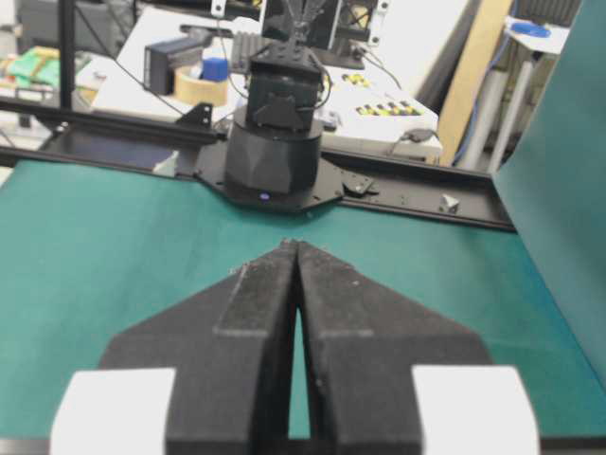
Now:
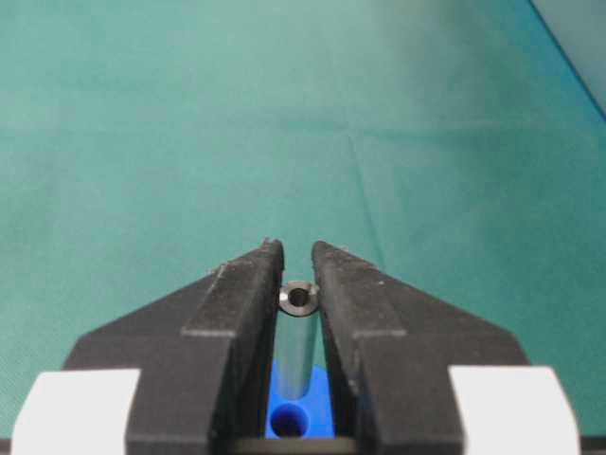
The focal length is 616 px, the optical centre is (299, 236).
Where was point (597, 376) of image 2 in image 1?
out of view
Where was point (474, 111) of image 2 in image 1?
[508, 332]
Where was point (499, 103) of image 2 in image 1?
[525, 329]
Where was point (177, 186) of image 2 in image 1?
hidden
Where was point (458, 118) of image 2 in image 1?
[497, 334]
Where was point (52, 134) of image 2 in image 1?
hidden
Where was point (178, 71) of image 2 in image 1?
hidden
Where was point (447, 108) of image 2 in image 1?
[490, 327]
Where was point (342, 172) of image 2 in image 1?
hidden
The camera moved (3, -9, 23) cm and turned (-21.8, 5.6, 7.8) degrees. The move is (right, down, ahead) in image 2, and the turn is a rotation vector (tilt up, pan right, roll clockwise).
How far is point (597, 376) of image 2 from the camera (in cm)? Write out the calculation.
Match in image 1: out of view, so can't triangulate
Estimated depth: about 29.5 cm
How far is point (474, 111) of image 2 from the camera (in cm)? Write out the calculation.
Match in image 1: (508, 332)
Lens distortion: small
Corrected for the turn = (508, 332) rotated by (21.8, -5.6, -7.8) degrees = (441, 70)
Disparity in y = 70 - 111 = -41 px
Pixels from centre = 70 - 236 = -166 px
Depth = (focal length * move down - pixels from centre * move ahead) / disparity = (616 * (-9) - (-166) * 23) / (-41) = (-5544 - (-3818)) / (-41) = -1726 / (-41) = 42.1 cm
